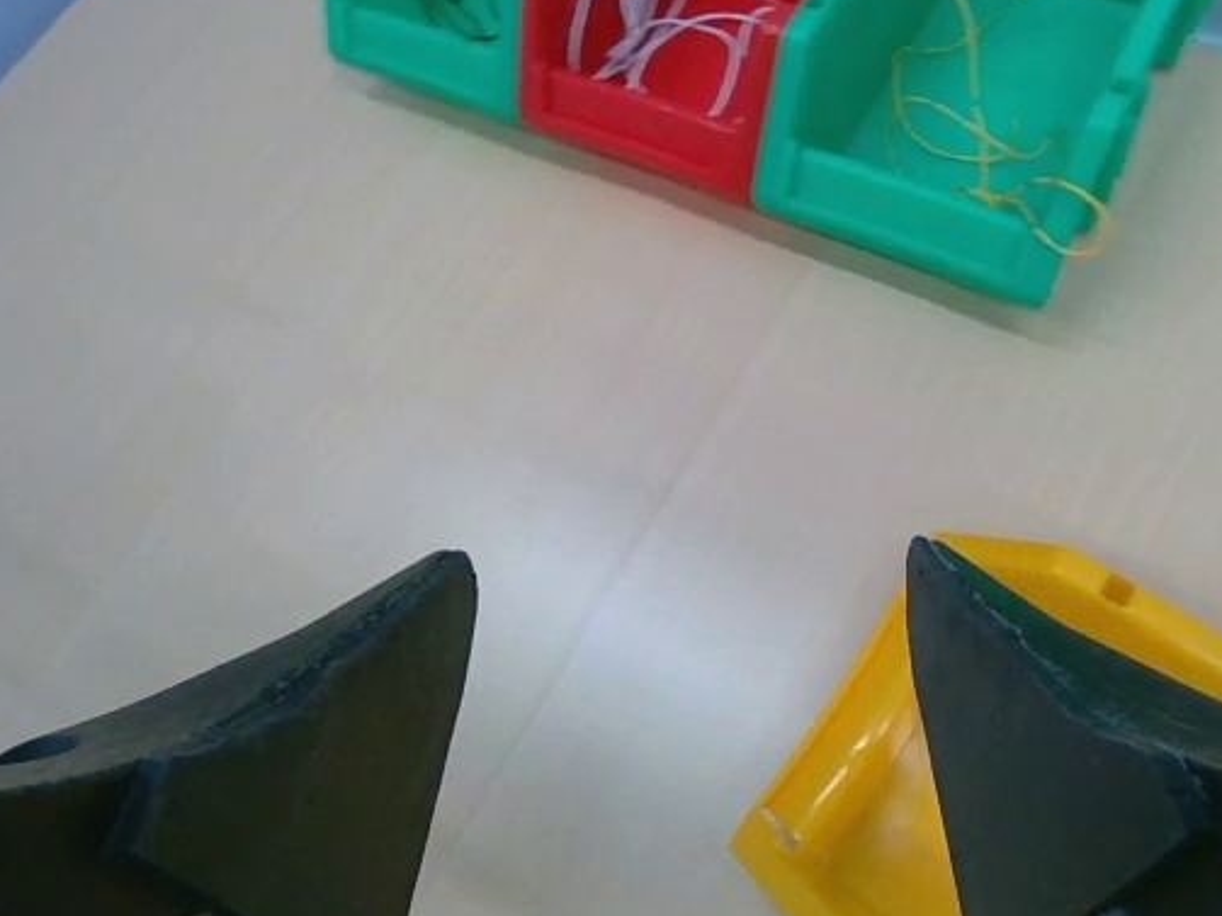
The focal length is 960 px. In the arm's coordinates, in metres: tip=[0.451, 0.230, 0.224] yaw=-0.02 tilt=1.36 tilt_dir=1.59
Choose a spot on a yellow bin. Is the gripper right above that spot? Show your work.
Yellow bin: at (844, 846)
Going straight down, the gripper lands at: (810, 746)
Gap right in the image ~ 0.007 m
Gap up in the image ~ -0.026 m
Image right, in the arm's axes = (cos(yaw), sin(yaw)) = (cos(-0.02), sin(-0.02)) = (1.000, -0.020)
Image up, in the arm's axes = (-sin(yaw), cos(yaw)) = (0.020, 1.000)
Move = gap right * image right + gap up * image up = 0.007 * (1.000, -0.020) + (-0.026) * (0.020, 1.000) = (0.006, -0.026) m
Goal = tip + move = (0.451, 0.230) + (0.006, -0.026) = (0.457, 0.204) m
Distance to move = sqrt(0.006**2 + (-0.026)**2) = 0.027 m
Lined up (within 0.02 m)? 0.027 >= 0.02, so no
